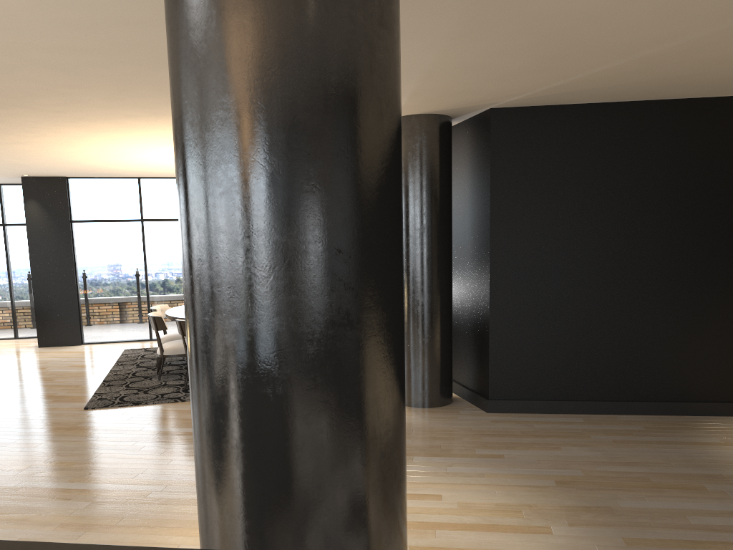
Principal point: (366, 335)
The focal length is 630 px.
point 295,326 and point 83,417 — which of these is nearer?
point 295,326

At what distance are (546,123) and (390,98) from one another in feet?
12.0

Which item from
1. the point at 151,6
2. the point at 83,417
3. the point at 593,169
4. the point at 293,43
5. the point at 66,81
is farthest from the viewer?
the point at 83,417

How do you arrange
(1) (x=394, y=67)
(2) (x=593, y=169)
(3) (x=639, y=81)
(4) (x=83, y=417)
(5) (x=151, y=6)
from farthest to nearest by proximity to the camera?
(4) (x=83, y=417) > (2) (x=593, y=169) > (3) (x=639, y=81) > (5) (x=151, y=6) > (1) (x=394, y=67)

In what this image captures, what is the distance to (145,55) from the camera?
3769 mm

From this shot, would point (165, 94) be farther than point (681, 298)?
No

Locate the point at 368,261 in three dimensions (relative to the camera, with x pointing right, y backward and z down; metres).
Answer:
(0.01, -2.22, -0.26)

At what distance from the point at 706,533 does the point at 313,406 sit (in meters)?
2.55

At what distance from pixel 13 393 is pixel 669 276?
6.93m

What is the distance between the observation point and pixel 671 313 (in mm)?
5562

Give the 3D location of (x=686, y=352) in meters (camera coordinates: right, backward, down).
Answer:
(2.84, -5.59, 0.15)

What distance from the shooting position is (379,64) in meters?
2.18

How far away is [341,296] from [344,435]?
0.49 m

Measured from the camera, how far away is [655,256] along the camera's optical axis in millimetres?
5507

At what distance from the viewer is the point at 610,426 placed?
540cm

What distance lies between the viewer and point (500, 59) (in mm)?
4016

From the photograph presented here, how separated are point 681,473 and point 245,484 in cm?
338

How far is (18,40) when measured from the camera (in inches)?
136

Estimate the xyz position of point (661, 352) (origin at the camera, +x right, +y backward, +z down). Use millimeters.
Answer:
(2627, -5622, 152)

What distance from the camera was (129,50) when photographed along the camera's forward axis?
12.0 feet

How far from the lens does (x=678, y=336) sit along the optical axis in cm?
558

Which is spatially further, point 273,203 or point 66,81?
point 66,81

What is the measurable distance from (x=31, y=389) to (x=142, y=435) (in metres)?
2.68
